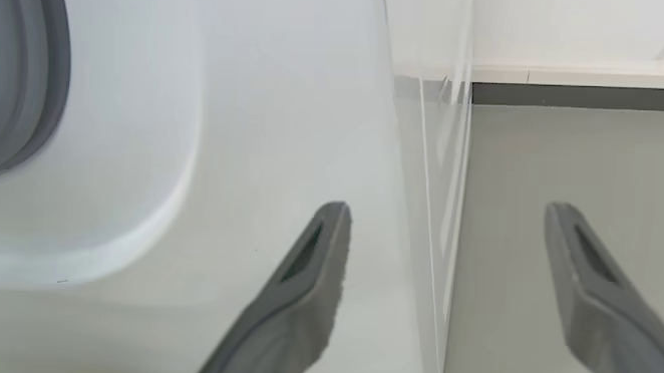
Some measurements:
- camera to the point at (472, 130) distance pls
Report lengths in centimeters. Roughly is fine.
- Its depth is about 79 centimeters.
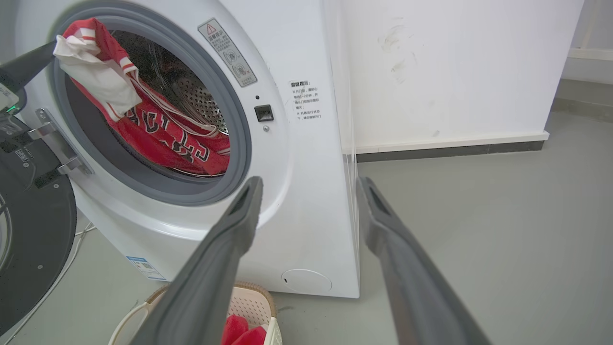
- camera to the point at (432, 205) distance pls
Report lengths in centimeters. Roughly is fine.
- Its depth is about 75 centimeters.
